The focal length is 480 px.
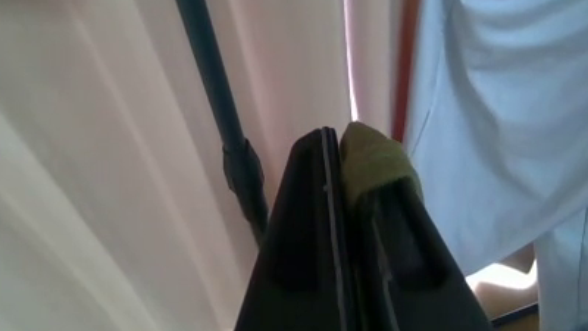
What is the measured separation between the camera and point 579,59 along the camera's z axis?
0.503m

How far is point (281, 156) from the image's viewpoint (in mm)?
756

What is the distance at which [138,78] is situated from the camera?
55.0cm

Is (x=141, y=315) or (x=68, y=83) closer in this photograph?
(x=68, y=83)

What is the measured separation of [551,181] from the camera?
0.635 m

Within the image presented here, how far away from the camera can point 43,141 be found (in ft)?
1.827

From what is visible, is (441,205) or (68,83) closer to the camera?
(68,83)

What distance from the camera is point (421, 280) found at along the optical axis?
0.285ft

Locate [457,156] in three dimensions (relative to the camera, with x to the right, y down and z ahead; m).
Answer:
(0.240, -0.013, 0.707)

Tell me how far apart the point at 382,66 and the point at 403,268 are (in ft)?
1.769

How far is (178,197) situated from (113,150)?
136 mm

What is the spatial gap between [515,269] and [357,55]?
790 mm

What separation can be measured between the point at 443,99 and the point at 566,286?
1.313 ft

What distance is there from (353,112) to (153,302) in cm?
49.4

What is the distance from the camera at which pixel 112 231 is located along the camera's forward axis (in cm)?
70.3

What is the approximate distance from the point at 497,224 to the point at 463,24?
0.347m

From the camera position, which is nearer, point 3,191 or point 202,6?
point 202,6

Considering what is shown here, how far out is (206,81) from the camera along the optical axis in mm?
368

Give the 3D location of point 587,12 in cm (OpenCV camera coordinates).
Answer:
(28.8, -15.0, 46.7)

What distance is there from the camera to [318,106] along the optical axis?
0.654 m

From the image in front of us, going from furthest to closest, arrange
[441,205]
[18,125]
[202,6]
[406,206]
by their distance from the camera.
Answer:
1. [441,205]
2. [18,125]
3. [202,6]
4. [406,206]

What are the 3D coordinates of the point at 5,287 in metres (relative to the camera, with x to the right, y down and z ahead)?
(-0.447, 0.189, 0.755)

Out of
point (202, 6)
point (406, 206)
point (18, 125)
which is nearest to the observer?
point (406, 206)
